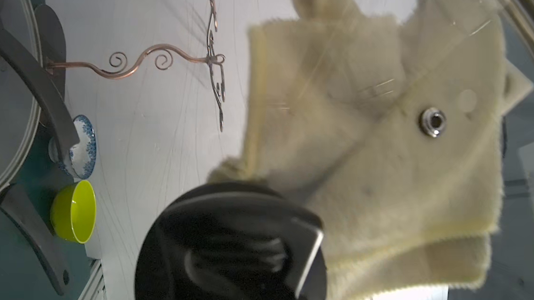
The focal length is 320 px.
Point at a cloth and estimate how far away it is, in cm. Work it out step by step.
Pixel: (396, 146)
Opposite edges: (248, 108), (501, 170)
Size in the image = √((501 - 248)² + (170 - 108)²) = 260 px
Real size ≈ 10.3 cm
Distance from the camera = focal length · real size / size in the image = 320 · 10.3 / 260 = 12.7 cm
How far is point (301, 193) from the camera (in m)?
0.12
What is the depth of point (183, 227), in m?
0.08
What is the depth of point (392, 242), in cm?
11.9
